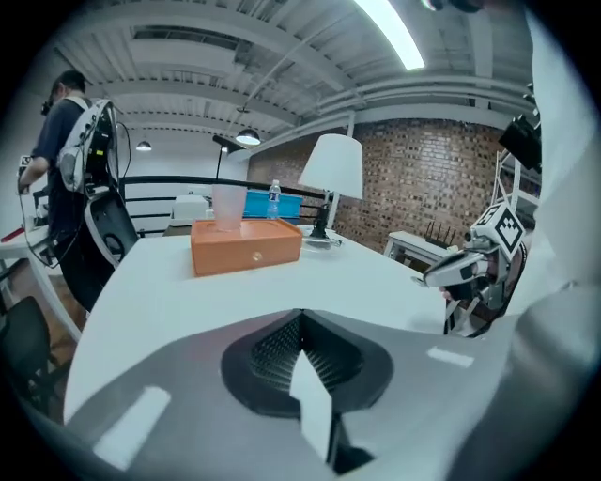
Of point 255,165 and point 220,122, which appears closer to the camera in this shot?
point 220,122

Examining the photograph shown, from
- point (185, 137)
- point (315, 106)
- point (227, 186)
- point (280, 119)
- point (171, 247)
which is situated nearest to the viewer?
point (227, 186)

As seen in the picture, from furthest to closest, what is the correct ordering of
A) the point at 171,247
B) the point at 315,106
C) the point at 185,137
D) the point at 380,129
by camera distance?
the point at 185,137 → the point at 315,106 → the point at 380,129 → the point at 171,247

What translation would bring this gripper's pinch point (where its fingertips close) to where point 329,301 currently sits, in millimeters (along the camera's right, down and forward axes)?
(44, 59, 134)

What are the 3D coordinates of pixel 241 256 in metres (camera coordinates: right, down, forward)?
(-0.118, 0.034, 0.273)

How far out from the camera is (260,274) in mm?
286

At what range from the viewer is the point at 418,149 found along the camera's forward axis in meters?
1.41

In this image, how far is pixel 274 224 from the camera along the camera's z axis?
398 millimetres

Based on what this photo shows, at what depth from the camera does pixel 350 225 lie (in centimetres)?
241.7

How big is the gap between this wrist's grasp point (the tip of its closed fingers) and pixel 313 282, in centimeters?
18.9

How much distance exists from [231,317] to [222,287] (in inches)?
2.69

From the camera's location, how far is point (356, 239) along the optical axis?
234.9 cm

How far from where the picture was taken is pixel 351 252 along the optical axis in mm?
505

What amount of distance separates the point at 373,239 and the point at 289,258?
6.950 ft

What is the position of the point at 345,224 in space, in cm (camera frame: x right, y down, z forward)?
(80.2, -27.6, 250.2)

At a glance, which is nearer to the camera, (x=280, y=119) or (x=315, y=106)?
(x=315, y=106)

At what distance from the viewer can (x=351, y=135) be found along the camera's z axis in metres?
2.06

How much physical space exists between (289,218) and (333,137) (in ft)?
2.04

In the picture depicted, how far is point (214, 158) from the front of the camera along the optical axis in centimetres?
434.4

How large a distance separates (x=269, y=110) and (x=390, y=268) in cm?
415.6

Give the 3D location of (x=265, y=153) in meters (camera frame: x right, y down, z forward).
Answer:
(-1.338, -3.249, 4.844)

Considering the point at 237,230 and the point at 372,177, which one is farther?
the point at 372,177

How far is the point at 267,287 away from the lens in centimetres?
25.1

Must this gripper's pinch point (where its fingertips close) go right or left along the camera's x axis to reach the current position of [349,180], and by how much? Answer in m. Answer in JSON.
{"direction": "right", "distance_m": 0.132}

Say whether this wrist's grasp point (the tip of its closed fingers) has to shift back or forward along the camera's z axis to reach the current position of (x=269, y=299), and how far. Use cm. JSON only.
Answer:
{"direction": "forward", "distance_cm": 11.5}

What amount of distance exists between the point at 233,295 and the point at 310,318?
6.79 inches

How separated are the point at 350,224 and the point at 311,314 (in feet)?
8.18
